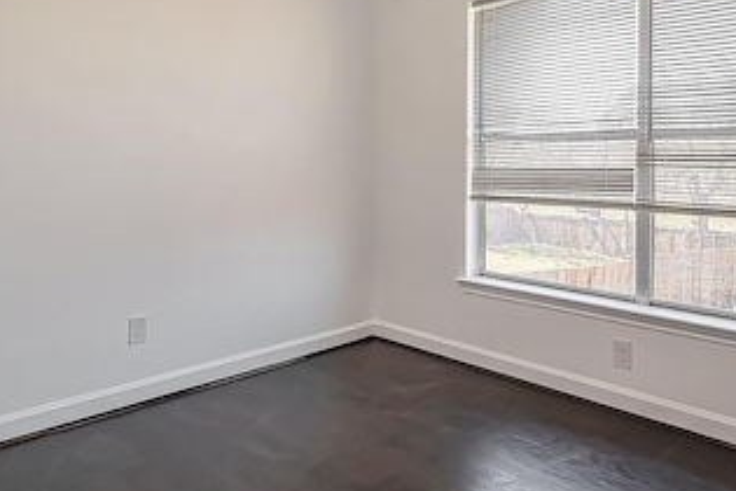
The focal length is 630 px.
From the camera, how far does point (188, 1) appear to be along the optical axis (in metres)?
3.27

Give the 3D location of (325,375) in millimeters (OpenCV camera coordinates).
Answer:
(-232, 715, 3757)

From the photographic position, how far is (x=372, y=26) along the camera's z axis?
4.18 m

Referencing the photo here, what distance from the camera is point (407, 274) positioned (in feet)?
13.8

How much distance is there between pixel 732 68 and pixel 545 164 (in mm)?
1055

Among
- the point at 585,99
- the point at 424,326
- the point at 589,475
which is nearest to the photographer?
the point at 589,475

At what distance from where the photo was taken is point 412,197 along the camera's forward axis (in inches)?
162

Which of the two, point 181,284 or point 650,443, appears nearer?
point 650,443

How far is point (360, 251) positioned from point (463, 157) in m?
1.01

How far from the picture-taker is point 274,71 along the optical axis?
3691 millimetres

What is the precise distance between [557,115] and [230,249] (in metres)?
1.97

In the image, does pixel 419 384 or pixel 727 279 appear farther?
pixel 419 384

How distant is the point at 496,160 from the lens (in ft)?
12.1

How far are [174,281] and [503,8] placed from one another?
2.39 meters

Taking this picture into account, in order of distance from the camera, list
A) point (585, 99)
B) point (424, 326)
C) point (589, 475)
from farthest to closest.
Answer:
point (424, 326) > point (585, 99) > point (589, 475)

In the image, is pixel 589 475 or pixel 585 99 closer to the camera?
pixel 589 475

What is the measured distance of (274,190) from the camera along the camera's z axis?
3.81 metres

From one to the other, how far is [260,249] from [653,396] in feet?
7.26

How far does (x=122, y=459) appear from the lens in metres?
2.82

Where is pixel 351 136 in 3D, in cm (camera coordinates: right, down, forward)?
(-10, -74, 416)

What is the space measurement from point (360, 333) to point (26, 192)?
7.37 feet

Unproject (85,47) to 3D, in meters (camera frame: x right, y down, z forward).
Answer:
(-1.34, -0.95, 2.95)

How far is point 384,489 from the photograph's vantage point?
2555mm
